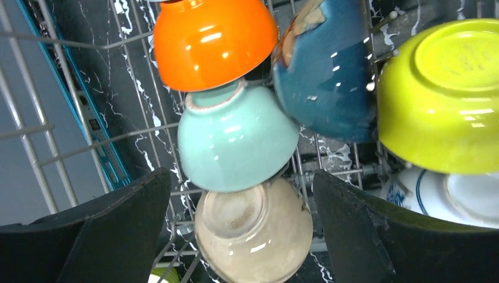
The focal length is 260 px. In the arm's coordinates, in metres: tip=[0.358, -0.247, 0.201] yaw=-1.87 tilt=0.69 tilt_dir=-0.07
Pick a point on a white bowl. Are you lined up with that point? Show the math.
White bowl: pixel (454, 197)
Spot straight below the gripper: (254, 151)
Gap right in the picture ≈ 0.141 m
Gap up in the picture ≈ -0.023 m
Picture right, in the arm's axes = (cos(yaw), sin(yaw)) = (cos(-1.87), sin(-1.87)) = (-0.295, -0.956)
Picture up, in the arm's axes = (-sin(yaw), cos(yaw)) = (0.956, -0.295)
Move = gap right × picture right + gap up × picture up = 0.141 × (-0.295, -0.956) + (-0.023) × (0.956, -0.295) = (-0.064, -0.128) m
Goal = tip + move = (0.358, -0.247) + (-0.064, -0.128) = (0.294, -0.375) m
Length of the move = √((-0.064)² + (-0.128)²) = 0.143 m
Lined up (within 0.02 m)? 0.143 ≥ 0.02, so no
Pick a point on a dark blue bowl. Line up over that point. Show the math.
Dark blue bowl: pixel (325, 96)
Spot straight below the gripper: (254, 151)
Gap right in the picture ≈ 0.049 m
Gap up in the picture ≈ 0.044 m
Picture right, in the arm's axes = (cos(yaw), sin(yaw)) = (cos(-1.87), sin(-1.87)) = (-0.295, -0.956)
Picture up, in the arm's axes = (-sin(yaw), cos(yaw)) = (0.956, -0.295)
Move = gap right × picture right + gap up × picture up = 0.049 × (-0.295, -0.956) + 0.044 × (0.956, -0.295) = (0.028, -0.060) m
Goal = tip + move = (0.358, -0.247) + (0.028, -0.060) = (0.386, -0.307) m
Length of the move = √(0.028² + (-0.060)²) = 0.066 m
Lined up to begin with (within 0.02 m)? 0.066 ≥ 0.02, so no
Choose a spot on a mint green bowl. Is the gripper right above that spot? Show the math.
Mint green bowl: pixel (238, 134)
Spot straight below the gripper: (254, 151)
Gap right in the picture ≈ -0.013 m
Gap up in the picture ≈ 0.014 m
Picture right, in the arm's axes = (cos(yaw), sin(yaw)) = (cos(-1.87), sin(-1.87)) = (-0.295, -0.956)
Picture up, in the arm's axes = (-sin(yaw), cos(yaw)) = (0.956, -0.295)
Move = gap right × picture right + gap up × picture up = -0.013 × (-0.295, -0.956) + 0.014 × (0.956, -0.295) = (0.017, 0.008) m
Goal = tip + move = (0.358, -0.247) + (0.017, 0.008) = (0.375, -0.239) m
Length of the move = √(0.017² + 0.008²) = 0.019 m
Lined up (within 0.02 m)? 0.019 < 0.02, so yes
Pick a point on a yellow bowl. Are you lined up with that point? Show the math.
Yellow bowl: pixel (439, 79)
Spot straight below the gripper: (254, 151)
Gap right in the picture ≈ 0.116 m
Gap up in the picture ≈ 0.055 m
Picture right, in the arm's axes = (cos(yaw), sin(yaw)) = (cos(-1.87), sin(-1.87)) = (-0.295, -0.956)
Picture up, in the arm's axes = (-sin(yaw), cos(yaw)) = (0.956, -0.295)
Move = gap right × picture right + gap up × picture up = 0.116 × (-0.295, -0.956) + 0.055 × (0.956, -0.295) = (0.018, -0.127) m
Goal = tip + move = (0.358, -0.247) + (0.018, -0.127) = (0.376, -0.374) m
Length of the move = √(0.018² + (-0.127)²) = 0.128 m
Lined up (within 0.02 m)? 0.128 ≥ 0.02, so no
